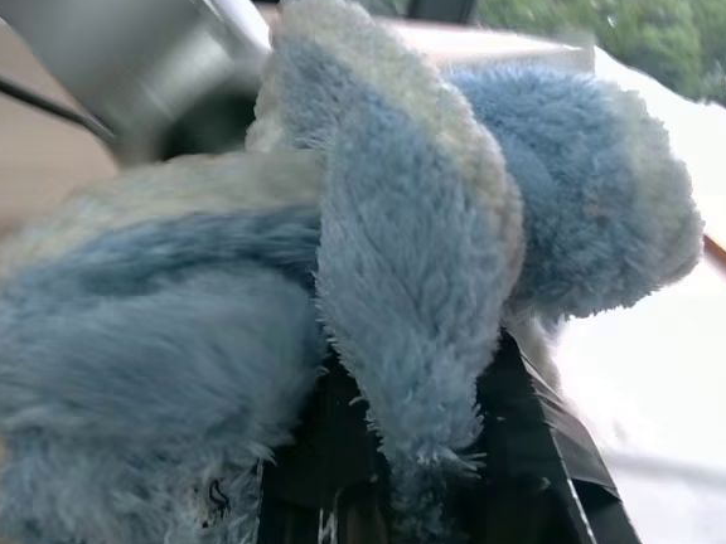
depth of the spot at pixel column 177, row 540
0.062 meters, roughly.

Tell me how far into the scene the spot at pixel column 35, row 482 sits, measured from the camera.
Looks like 0.061 meters.

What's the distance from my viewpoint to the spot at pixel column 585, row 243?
The camera is 0.067 meters from the spot at pixel column 585, row 243.

